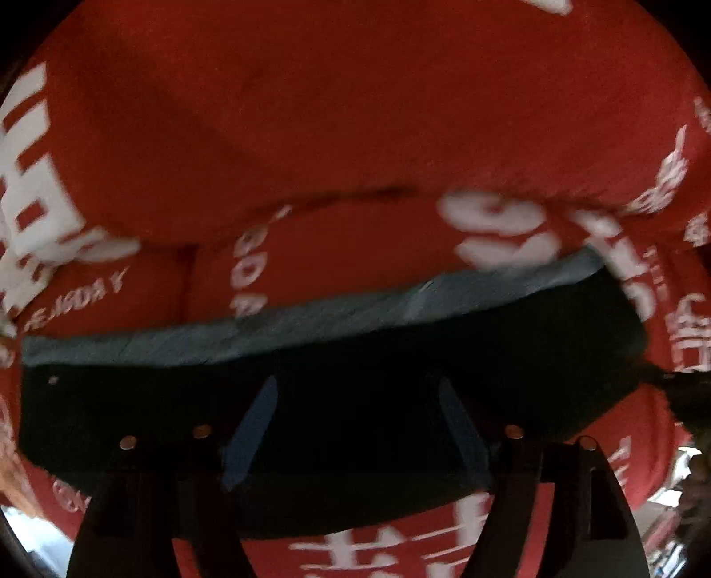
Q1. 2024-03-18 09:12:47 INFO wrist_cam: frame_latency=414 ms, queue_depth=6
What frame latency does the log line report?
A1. 414 ms

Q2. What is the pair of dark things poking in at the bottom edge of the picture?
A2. They look like the black fingers of the gripper.

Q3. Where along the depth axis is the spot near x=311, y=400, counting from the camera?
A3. 0.188 meters

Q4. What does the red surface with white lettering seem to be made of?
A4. Fabric

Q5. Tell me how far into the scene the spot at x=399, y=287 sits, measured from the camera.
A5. 0.217 meters

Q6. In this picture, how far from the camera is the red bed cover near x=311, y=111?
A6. 0.133 meters

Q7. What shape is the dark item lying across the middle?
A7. It is long and roughly rectangular, lying at a slight slant.

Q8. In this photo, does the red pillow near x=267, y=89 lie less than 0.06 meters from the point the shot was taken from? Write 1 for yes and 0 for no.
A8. 0

